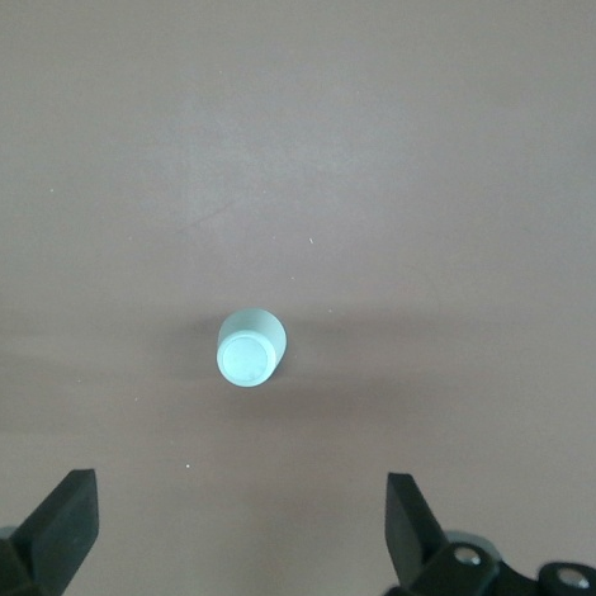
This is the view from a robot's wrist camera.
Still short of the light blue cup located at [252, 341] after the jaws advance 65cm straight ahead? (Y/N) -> N
